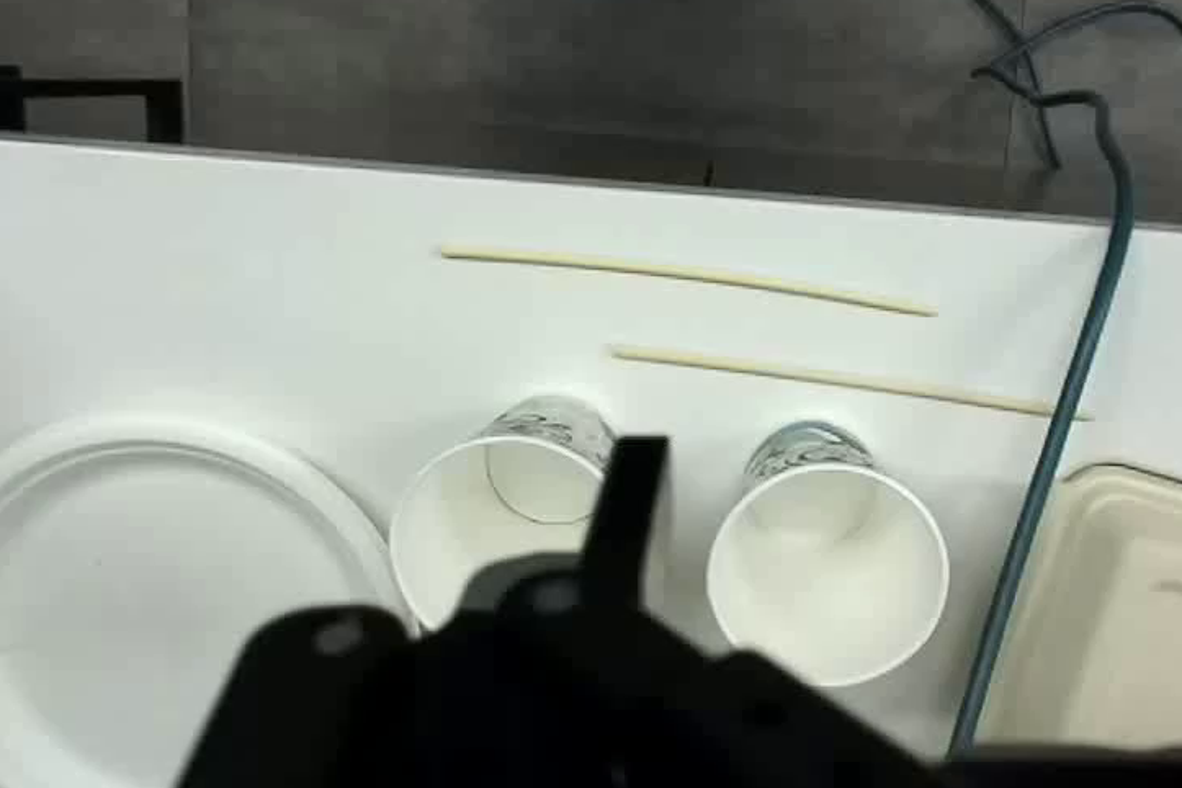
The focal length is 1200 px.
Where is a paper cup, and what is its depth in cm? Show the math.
Pixel: (497, 505)
Opposite edges: (392, 562), (613, 439)
Span in the image = √((613 - 392)² + (562 - 439)²) = 253 px
Physical span ≈ 11.1 cm
Distance from the camera = focal length × physical span / span in the image = 1200 × 11.1 / 253 = 52.6 cm
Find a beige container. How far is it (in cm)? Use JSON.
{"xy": [1173, 644], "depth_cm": 49.3}
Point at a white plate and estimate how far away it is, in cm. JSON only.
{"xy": [141, 533], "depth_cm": 54.7}
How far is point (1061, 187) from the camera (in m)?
1.36
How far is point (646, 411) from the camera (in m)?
0.54
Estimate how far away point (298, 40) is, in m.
1.36
